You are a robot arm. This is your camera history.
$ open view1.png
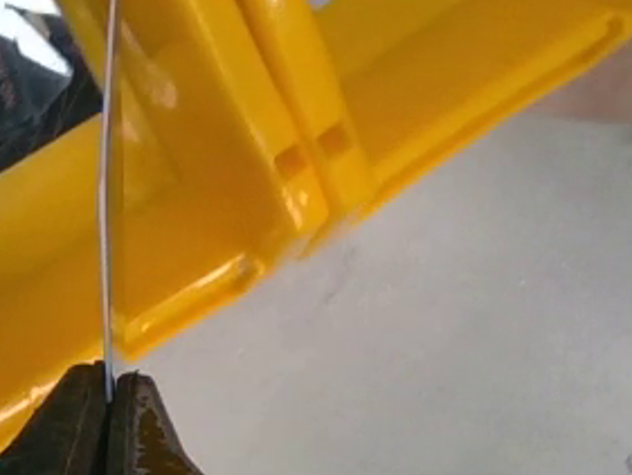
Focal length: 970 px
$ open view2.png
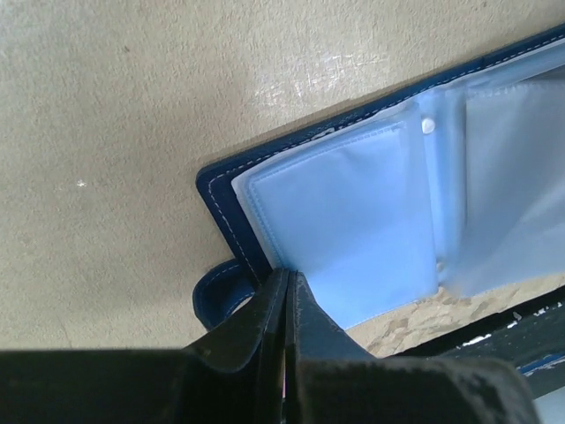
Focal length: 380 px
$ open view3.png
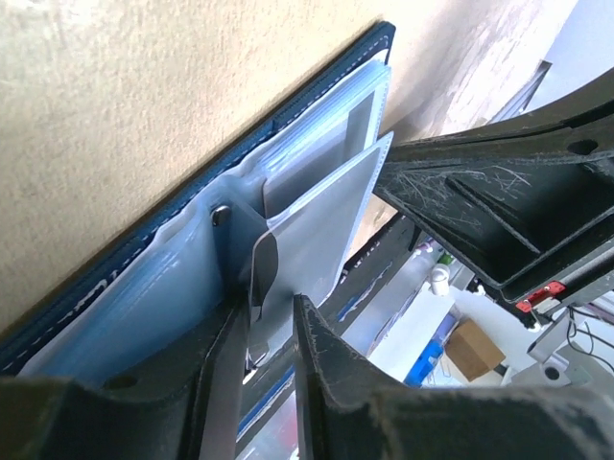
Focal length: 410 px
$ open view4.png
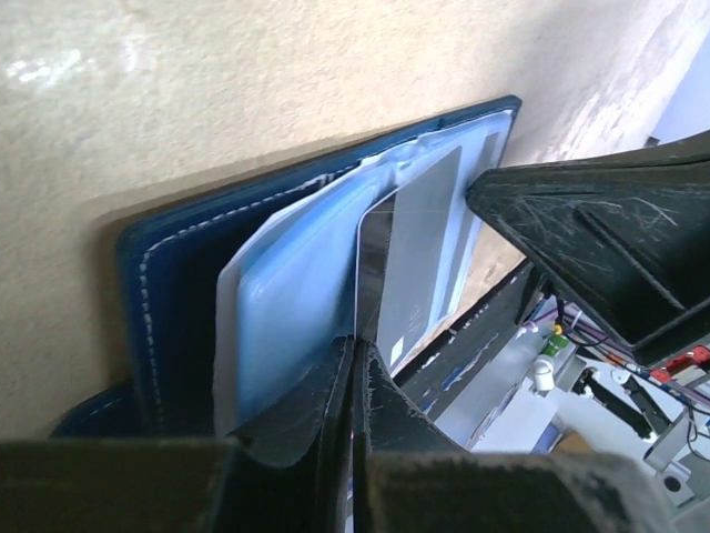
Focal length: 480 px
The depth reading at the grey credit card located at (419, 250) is 164 millimeters.
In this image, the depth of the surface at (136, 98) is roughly 72 millimeters.
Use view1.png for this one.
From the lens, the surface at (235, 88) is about 187 millimeters away.
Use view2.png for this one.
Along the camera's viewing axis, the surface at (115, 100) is 106 millimeters out.
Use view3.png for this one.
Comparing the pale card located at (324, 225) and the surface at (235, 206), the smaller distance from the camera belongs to the surface at (235, 206).
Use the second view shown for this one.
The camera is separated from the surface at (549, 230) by 179 millimeters.
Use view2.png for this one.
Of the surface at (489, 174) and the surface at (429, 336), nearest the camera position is the surface at (489, 174).
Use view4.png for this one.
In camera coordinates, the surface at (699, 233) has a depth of 146 millimeters.
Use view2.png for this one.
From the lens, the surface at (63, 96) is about 103 millimeters away.
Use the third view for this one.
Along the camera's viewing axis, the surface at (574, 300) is 174 millimeters out.
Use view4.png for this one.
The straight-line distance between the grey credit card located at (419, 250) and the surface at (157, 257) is 99 millimeters.
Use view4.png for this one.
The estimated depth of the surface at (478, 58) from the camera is 144 millimeters.
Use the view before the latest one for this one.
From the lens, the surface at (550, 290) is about 174 millimeters away.
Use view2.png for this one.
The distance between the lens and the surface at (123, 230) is 128 millimeters.
